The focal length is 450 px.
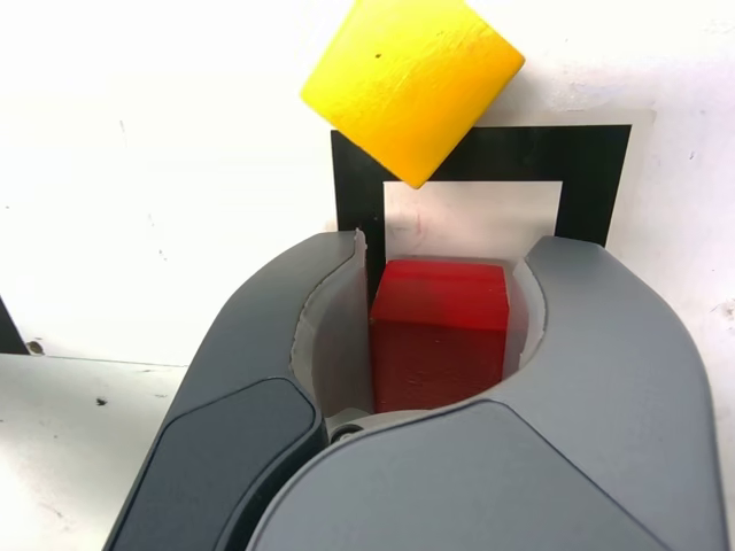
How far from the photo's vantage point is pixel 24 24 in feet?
0.50

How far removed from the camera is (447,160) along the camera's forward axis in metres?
0.15

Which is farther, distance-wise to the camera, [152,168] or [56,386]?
[56,386]

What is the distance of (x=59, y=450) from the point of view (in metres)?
0.27

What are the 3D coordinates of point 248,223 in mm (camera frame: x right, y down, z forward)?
(-45, -21, 176)

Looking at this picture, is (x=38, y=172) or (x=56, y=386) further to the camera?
(x=56, y=386)

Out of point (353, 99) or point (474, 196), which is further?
point (474, 196)

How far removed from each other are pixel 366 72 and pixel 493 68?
0.03 meters

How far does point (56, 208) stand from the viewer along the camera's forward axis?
18.6 centimetres

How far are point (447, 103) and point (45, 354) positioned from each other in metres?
0.23

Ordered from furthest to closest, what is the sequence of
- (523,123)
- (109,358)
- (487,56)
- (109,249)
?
(109,358), (109,249), (523,123), (487,56)

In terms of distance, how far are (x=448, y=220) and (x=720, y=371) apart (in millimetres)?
125

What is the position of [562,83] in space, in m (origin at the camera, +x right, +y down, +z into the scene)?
(0.061, -0.060, 0.138)

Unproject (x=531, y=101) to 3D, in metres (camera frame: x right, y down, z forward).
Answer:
(0.053, -0.055, 0.142)

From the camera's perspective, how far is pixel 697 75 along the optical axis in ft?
0.43

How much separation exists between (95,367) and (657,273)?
0.845 ft

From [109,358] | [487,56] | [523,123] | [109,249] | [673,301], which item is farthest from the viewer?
[109,358]

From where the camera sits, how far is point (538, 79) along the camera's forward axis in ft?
0.45

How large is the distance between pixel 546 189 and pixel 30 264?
0.22 metres

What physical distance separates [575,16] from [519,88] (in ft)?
0.08

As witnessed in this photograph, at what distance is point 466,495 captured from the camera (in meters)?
0.05

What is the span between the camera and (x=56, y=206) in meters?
0.19

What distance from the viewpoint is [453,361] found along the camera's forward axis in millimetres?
130
